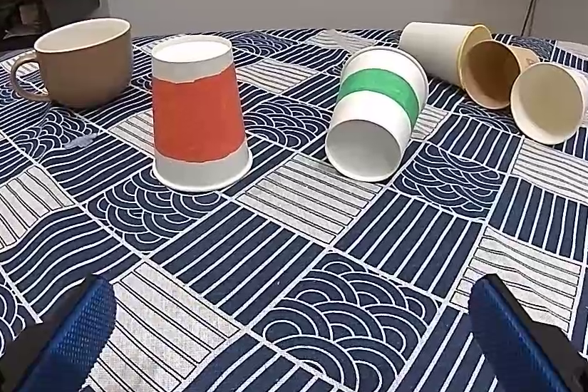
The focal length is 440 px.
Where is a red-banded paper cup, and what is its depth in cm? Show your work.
Position in the image: (197, 120)
Opposite edges: (199, 34), (202, 191)
Size in the image = √((202 - 199)² + (191 - 34)²) = 157 px
Real size ≈ 10.7 cm
Distance from the camera = focal length × real size / size in the image = 440 × 10.7 / 157 = 30.0 cm
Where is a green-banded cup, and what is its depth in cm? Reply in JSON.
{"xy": [375, 120], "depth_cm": 27.9}
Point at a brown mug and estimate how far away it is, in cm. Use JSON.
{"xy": [80, 61], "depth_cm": 35.7}
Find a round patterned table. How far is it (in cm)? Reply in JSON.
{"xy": [291, 262], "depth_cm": 24.3}
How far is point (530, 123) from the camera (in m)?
0.371
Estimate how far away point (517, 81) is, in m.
0.367
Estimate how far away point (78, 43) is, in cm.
39.7
